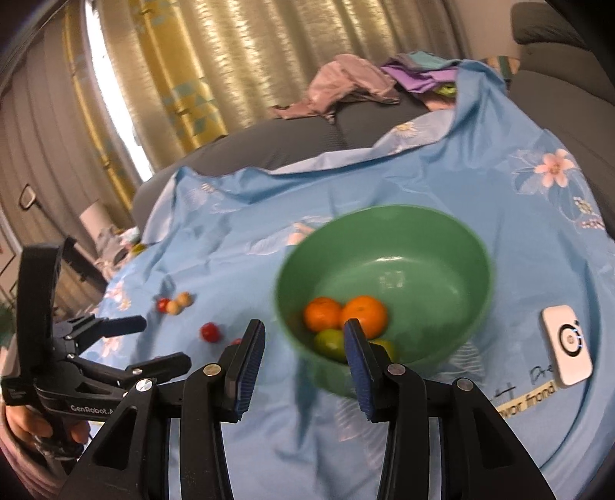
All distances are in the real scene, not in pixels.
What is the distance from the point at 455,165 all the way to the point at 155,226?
0.902 m

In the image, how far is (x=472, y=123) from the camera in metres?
0.417

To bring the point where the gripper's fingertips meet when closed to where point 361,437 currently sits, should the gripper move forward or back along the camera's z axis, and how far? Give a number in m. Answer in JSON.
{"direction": "forward", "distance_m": 0.026}

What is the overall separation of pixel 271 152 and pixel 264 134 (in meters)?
0.070

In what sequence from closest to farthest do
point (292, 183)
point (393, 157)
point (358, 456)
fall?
point (358, 456)
point (393, 157)
point (292, 183)

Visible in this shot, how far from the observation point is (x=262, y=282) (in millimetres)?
361

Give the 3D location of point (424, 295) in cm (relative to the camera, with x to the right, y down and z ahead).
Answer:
(13.2, 3.5, 24.0)

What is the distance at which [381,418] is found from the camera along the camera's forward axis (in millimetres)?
65

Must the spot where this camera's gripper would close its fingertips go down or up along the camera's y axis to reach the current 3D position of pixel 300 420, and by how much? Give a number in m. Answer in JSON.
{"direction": "down", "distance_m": 0.096}

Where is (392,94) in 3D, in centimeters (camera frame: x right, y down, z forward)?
(22.9, -45.1, 48.4)

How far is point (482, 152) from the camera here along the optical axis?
427 mm

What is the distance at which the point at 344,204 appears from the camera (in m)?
0.453

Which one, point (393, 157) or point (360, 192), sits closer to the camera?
point (360, 192)

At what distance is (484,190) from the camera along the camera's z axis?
0.371 metres

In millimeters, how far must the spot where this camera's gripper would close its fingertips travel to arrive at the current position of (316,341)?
99

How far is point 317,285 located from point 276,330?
7.4 cm

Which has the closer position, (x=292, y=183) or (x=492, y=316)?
(x=492, y=316)

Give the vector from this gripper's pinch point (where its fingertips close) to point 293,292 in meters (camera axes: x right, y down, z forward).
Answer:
(-0.015, -0.006, 0.123)

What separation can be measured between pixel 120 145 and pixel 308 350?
4.260 feet

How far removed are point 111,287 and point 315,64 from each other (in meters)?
1.190

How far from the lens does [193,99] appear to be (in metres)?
0.809

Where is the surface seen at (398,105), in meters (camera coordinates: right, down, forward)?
(0.257, -0.441, 0.518)

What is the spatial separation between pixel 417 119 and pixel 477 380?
580 mm

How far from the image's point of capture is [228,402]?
0.064 m

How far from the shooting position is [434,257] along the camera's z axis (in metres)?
0.250

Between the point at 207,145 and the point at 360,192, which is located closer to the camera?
the point at 360,192

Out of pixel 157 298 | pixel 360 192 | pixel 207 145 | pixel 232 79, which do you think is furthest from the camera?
pixel 232 79
